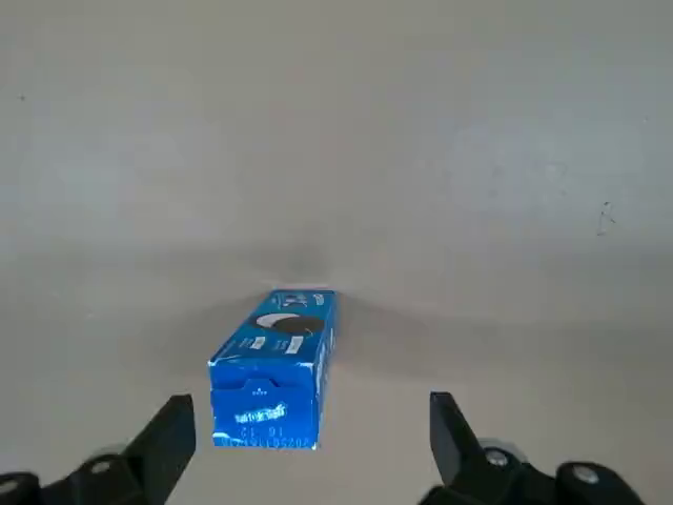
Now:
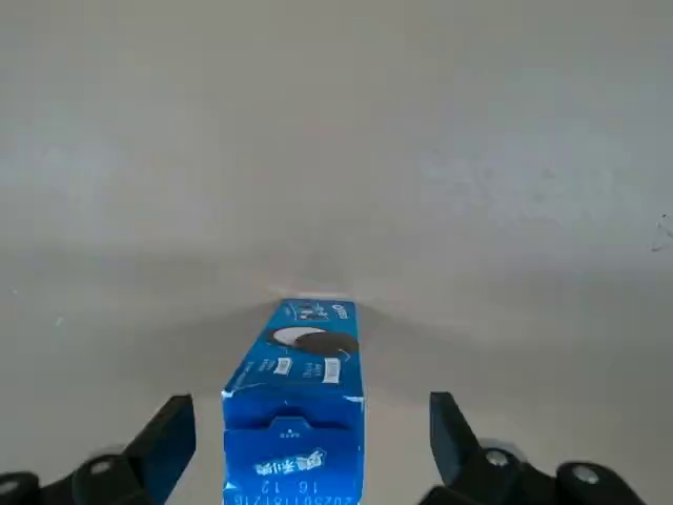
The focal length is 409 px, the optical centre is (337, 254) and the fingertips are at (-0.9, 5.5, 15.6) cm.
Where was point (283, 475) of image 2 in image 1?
[256, 422]
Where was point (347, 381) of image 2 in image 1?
[304, 352]
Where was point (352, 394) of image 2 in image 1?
[305, 360]
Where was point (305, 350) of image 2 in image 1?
[279, 331]
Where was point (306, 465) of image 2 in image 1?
[273, 415]
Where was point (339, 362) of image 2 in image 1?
[303, 338]
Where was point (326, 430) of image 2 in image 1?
[286, 388]
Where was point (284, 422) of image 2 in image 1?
[254, 383]
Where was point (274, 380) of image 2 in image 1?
[249, 353]
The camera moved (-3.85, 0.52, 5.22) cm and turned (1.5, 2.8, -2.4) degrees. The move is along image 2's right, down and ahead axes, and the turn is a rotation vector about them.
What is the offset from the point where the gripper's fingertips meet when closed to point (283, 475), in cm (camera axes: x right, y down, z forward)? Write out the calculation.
Same point in image 1: (256, 422)
Lens distortion: small
Corrected for the turn = (256, 422) rotated by (-1.5, -2.8, 2.4) degrees = (227, 433)
Shift in x = 227 − 283 = -56 px
Pixels from centre = 227 − 337 = -110 px
Depth = (focal length × move right − pixels from centre × move ahead) / shift = (409 × (-3.85) − (-110) × 5.22) / (-56) = (-1574.65 − (-574.2)) / (-56) = -1000.45 / (-56) = 17.9 cm
Right of the camera = (x − centre x) × depth / focal length = (283 − 337) × 17.9 / 409 = -2.4 cm
Down from the camera = (y − centre y) × depth / focal length = (475 − 254) × 17.9 / 409 = 9.7 cm
Offset = (right, down, depth) − fingertips = (-2.4, 9.7, 17.9) − (-0.9, 5.5, 15.6) = (-1.5, 4.2, 2.3) cm
Would the fingertips close on that exact spot? no
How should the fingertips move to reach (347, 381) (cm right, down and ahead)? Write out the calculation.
Same point in image 1: (304, 352)
Lens distortion: small
Corrected for the turn = (304, 352) rotated by (-1.5, -2.8, 2.4) degrees = (279, 362)
Shift in x = 279 − 347 = -68 px
Pixels from centre = 279 − 337 = -58 px
Depth = (focal length × move right − pixels from centre × move ahead) / shift = (409 × (-3.85) − (-58) × 5.22) / (-68) = (-1574.65 − (-302.76)) / (-68) = -1271.89 / (-68) = 18.7 cm
Right of the camera = (x − centre x) × depth / focal length = (347 − 337) × 18.7 / 409 = 0.5 cm
Down from the camera = (y − centre y) × depth / focal length = (381 − 254) × 18.7 / 409 = 5.8 cm
Offset = (right, down, depth) − fingertips = (0.5, 5.8, 18.7) − (-0.9, 5.5, 15.6) = (1.4, 0.3, 3.1) cm
Would the fingertips close on that exact spot? no
